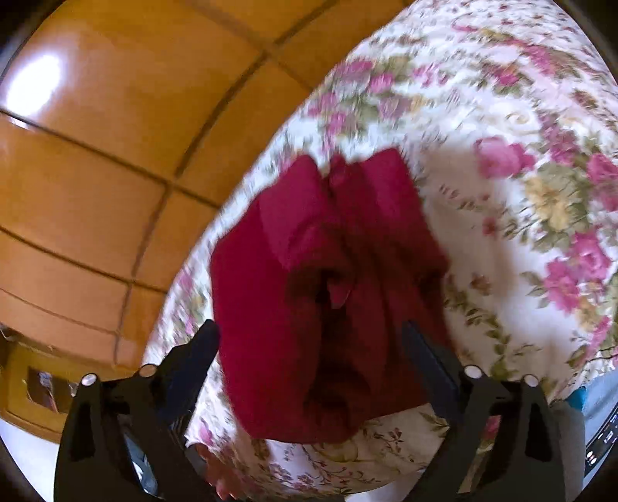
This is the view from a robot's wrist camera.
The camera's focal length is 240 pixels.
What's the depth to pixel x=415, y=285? about 6.7 in
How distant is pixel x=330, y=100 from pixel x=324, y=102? about 0.5 in
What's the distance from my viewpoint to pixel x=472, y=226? about 6.3 in
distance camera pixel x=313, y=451 about 7.5 in
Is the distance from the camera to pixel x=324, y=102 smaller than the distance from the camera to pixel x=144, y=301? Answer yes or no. yes
